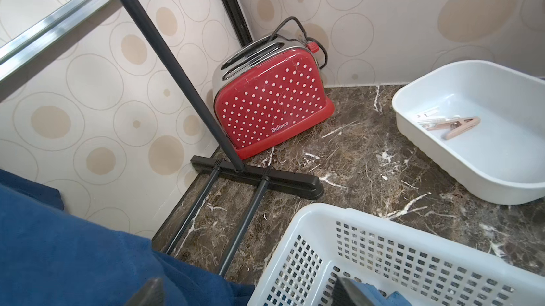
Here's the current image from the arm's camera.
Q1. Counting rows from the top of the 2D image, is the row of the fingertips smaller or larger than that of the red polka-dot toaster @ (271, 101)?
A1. larger

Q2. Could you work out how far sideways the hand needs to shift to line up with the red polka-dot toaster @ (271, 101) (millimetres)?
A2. 52 mm right

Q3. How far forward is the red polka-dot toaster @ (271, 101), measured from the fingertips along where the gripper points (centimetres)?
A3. 43 cm

